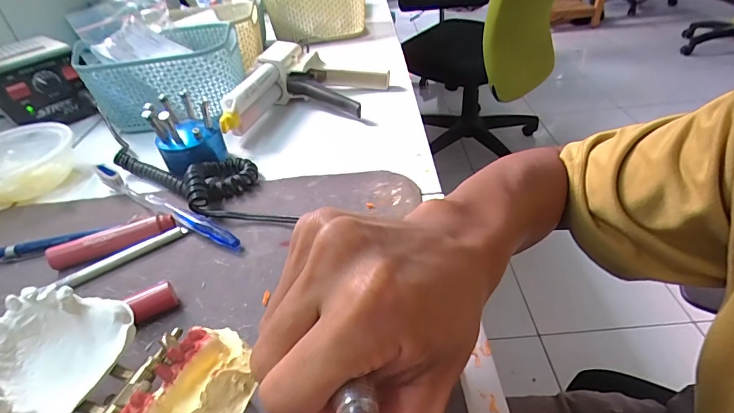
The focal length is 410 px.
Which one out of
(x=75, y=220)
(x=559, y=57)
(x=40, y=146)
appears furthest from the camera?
(x=559, y=57)

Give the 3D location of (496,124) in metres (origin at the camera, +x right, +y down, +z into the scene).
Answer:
(0.533, -0.338, 1.695)

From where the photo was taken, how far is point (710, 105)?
26.5cm

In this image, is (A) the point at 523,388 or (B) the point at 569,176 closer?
(B) the point at 569,176

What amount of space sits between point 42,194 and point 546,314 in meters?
1.057

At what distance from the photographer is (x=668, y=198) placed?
27.4 cm

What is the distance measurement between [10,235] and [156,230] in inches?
5.49

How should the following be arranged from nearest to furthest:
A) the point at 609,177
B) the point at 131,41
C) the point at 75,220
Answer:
the point at 609,177 < the point at 75,220 < the point at 131,41

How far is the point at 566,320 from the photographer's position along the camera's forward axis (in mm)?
1059

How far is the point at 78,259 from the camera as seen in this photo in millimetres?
303

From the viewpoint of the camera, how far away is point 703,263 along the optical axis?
0.295m

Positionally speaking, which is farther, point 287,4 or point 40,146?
point 287,4

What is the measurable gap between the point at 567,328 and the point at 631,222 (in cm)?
88.5

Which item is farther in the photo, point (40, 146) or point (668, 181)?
point (40, 146)

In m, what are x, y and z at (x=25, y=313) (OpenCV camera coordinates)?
(-0.167, 0.052, 0.202)

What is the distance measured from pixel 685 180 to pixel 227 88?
1.402ft

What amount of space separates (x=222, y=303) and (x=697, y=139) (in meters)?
0.324

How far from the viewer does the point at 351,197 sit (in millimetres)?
341

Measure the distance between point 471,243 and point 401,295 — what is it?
0.078 m

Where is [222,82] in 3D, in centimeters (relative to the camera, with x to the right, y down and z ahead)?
(-15.9, -13.6, 45.1)

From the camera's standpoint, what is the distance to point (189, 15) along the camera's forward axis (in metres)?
0.605

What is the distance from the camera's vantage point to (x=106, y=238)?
0.307m

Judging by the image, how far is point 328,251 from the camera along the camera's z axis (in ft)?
0.445
